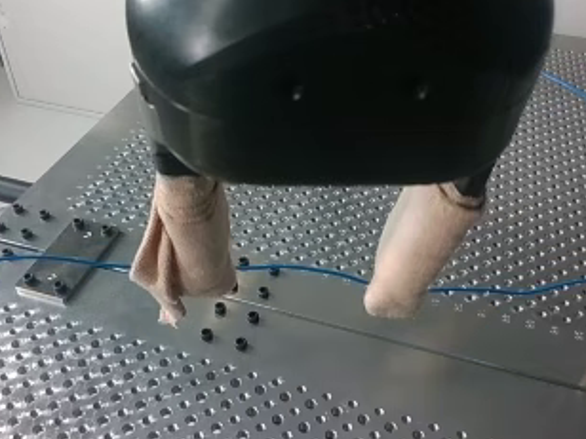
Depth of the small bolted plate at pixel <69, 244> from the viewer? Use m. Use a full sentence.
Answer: From where the picture was taken, the small bolted plate at pixel <69, 244> is about 0.544 m away.
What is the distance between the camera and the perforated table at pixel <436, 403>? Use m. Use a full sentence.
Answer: The perforated table at pixel <436, 403> is at a depth of 0.437 m.
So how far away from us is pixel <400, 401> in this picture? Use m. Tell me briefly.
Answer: Pixel <400, 401> is at a depth of 0.437 m.
